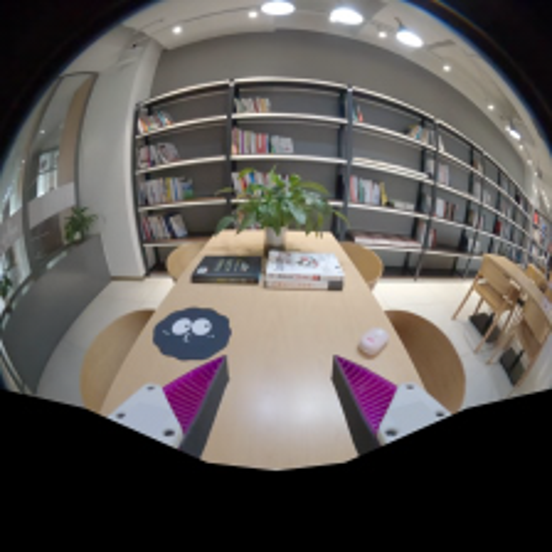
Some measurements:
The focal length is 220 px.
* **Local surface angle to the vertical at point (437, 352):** 13 deg
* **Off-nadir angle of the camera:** 62 deg
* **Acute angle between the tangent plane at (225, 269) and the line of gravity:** 87 deg
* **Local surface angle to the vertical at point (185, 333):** 90 deg
